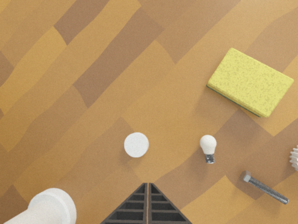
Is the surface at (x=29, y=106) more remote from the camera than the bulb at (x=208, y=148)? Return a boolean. True
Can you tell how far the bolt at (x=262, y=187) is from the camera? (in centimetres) 23.6
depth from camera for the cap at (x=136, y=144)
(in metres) 0.275
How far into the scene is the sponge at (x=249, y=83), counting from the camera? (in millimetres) 232
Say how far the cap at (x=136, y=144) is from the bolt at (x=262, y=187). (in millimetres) 191
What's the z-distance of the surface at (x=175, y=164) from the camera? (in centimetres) 27.3
